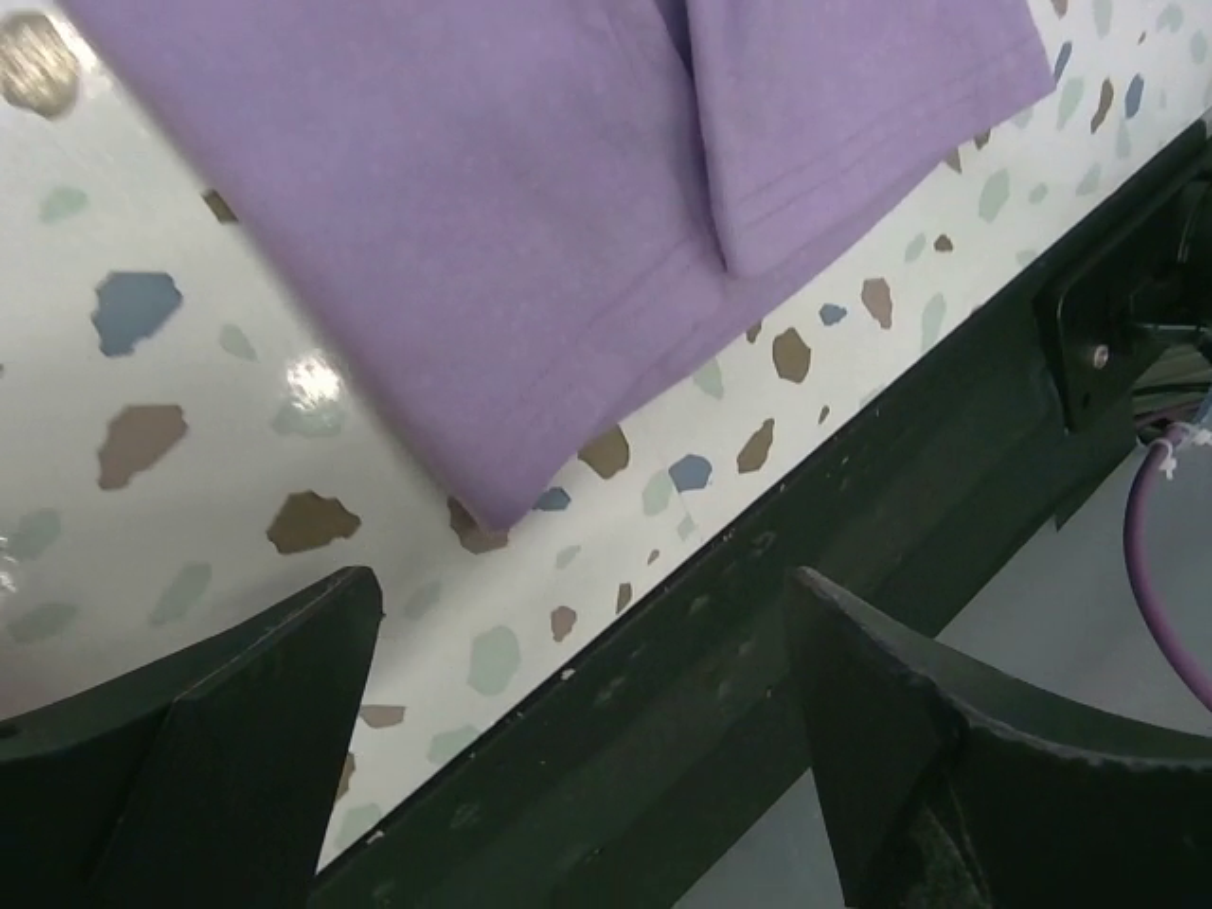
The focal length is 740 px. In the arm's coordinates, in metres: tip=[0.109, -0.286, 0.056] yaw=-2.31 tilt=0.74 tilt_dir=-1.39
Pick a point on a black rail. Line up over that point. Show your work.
Black rail: pixel (644, 694)
Spot straight below the gripper: (491, 511)
Error right in the image ≈ 0.048 m
Error up in the image ≈ -0.069 m
Image right, in the arm's axes = (cos(yaw), sin(yaw)) = (cos(-2.31), sin(-2.31)) = (-0.674, -0.739)
Image up, in the arm's axes = (-sin(yaw), cos(yaw)) = (0.739, -0.674)
Move = error right × image right + error up × image up = 0.048 × (-0.674, -0.739) + (-0.069) × (0.739, -0.674) = (-0.083, 0.011) m
Target = tip + move = (0.109, -0.286) + (-0.083, 0.011) = (0.026, -0.275) m
Length of the move = √((-0.083)² + 0.011²) = 0.084 m
Already lined up (within 0.02 m)? 0.084 ≥ 0.02, so no
